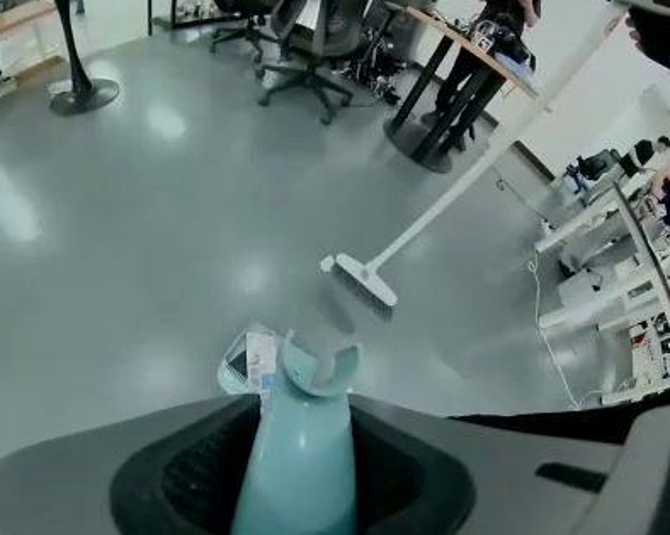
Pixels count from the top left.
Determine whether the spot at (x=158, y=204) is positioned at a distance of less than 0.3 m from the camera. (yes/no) No.
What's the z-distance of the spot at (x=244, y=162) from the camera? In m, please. 1.10 m.
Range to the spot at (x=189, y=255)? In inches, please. 32 in.
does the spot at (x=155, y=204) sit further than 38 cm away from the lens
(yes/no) Yes.
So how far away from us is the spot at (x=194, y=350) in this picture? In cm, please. 68 cm.
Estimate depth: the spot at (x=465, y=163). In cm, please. 198 cm.
